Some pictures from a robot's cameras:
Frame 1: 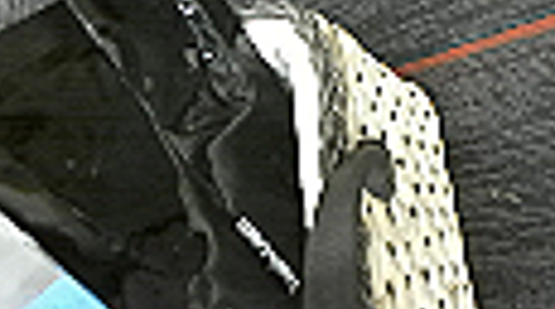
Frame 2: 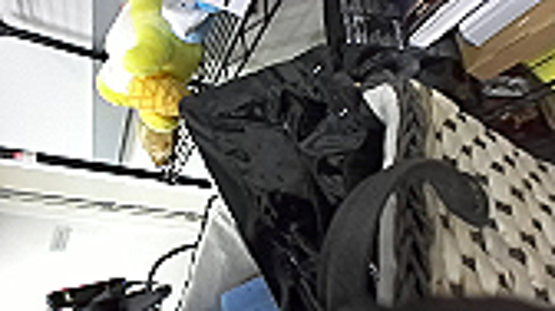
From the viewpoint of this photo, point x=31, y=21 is 82.6 cm away.
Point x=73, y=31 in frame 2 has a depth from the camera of 84.0 cm.
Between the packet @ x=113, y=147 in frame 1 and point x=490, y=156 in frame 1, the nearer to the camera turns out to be the packet @ x=113, y=147 in frame 1.
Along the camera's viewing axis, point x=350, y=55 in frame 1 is 20.2 cm out.
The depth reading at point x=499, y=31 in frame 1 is 28.8 cm.
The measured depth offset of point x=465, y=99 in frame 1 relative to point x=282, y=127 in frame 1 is 9.4 cm.
